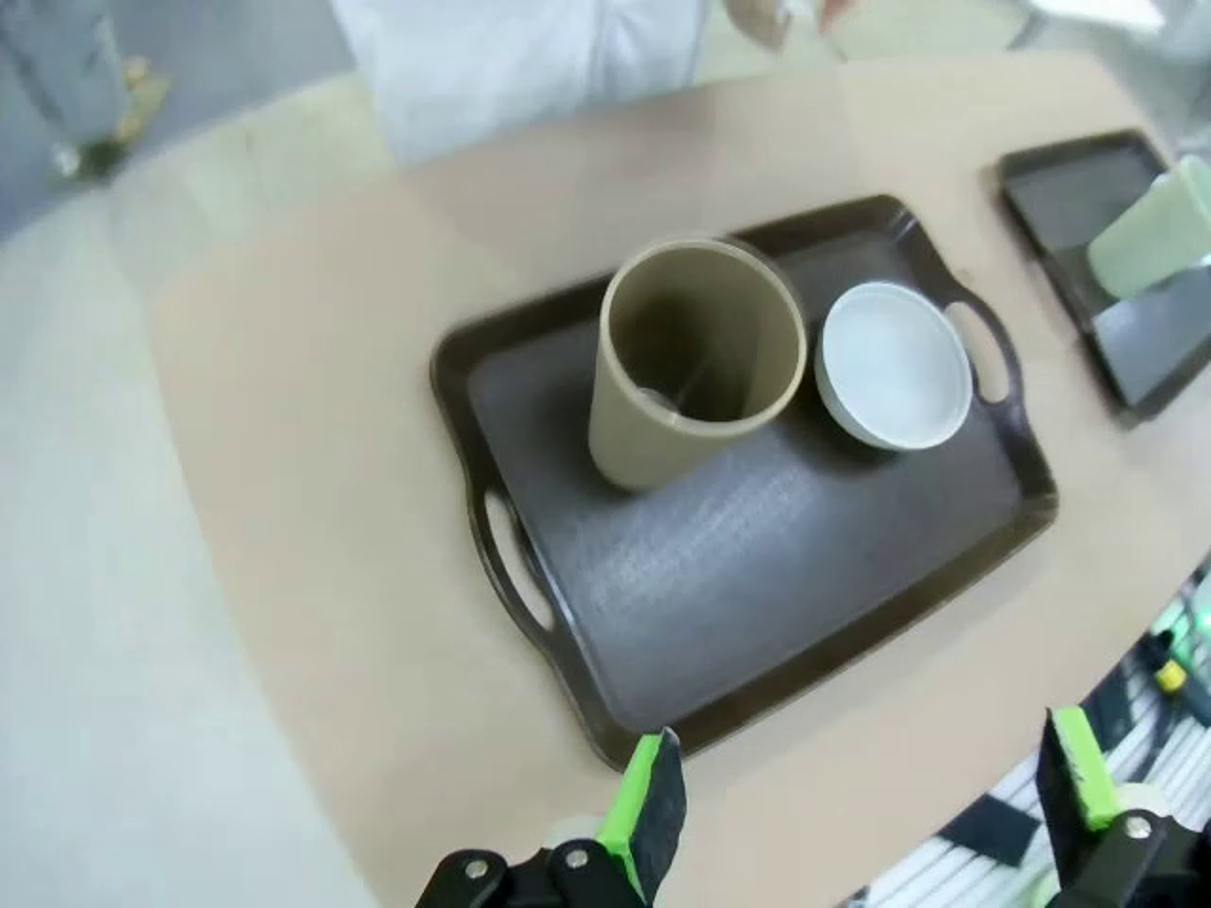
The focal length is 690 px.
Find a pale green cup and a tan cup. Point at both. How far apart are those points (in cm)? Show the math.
Pale green cup: pixel (1158, 237), depth ≈ 43.6 cm
Tan cup: pixel (704, 339), depth ≈ 34.9 cm
Difference across the image ≈ 45.6 cm
Depth difference = 43.6 − 34.9 = 8.7 cm
Distance = √(difference across the image² + depth difference²) = √(45.6² + 8.7²) = 46.4 cm
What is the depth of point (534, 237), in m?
0.445
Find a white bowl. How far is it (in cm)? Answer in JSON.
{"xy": [894, 369], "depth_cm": 42.4}
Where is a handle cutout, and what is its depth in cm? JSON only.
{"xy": [990, 367], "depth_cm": 49.7}
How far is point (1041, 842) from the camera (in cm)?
55.5
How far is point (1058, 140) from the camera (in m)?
0.605
